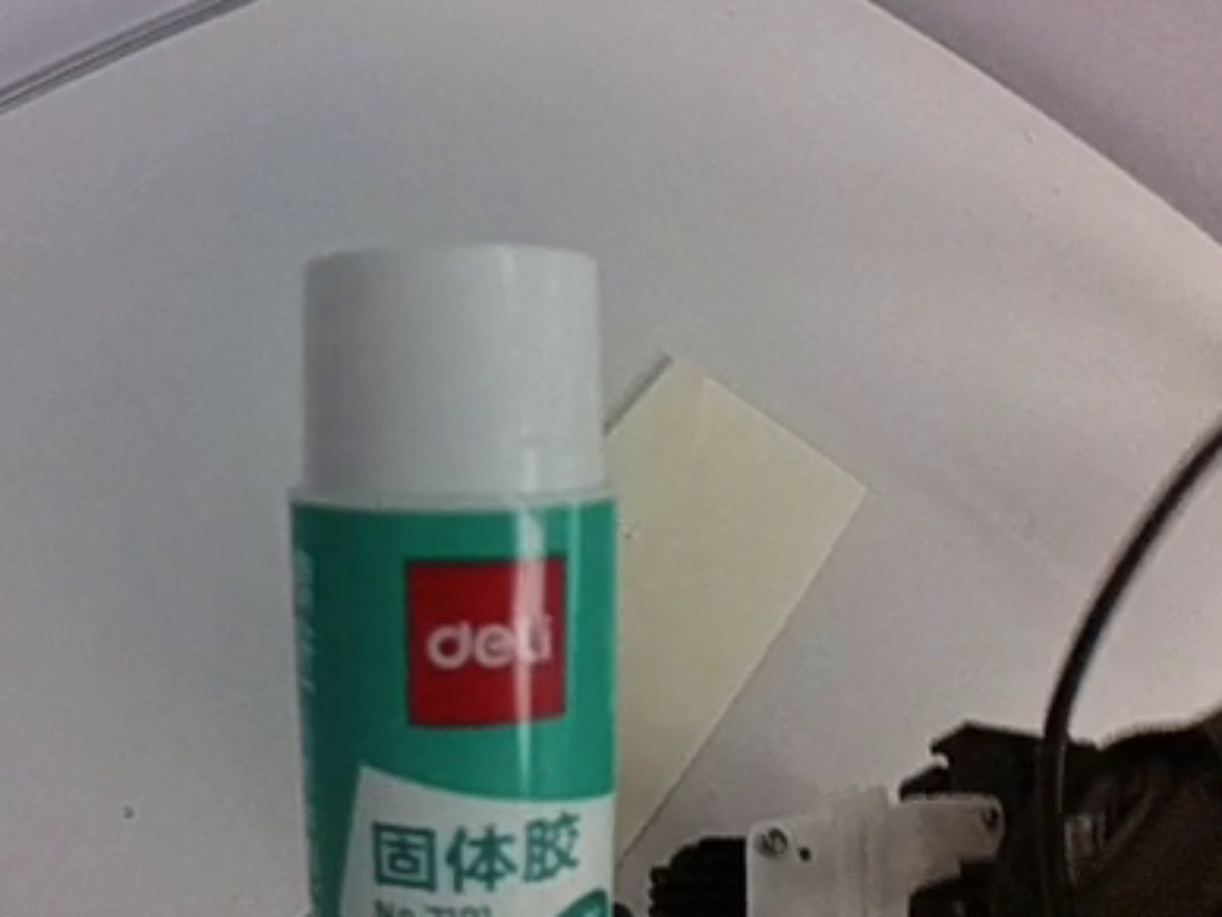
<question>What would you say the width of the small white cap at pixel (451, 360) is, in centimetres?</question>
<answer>1.6 cm</answer>
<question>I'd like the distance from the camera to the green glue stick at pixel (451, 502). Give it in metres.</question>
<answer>0.054 m</answer>
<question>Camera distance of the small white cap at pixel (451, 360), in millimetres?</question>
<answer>55 mm</answer>
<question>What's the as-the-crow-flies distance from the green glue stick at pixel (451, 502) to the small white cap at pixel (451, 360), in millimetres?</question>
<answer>7 mm</answer>
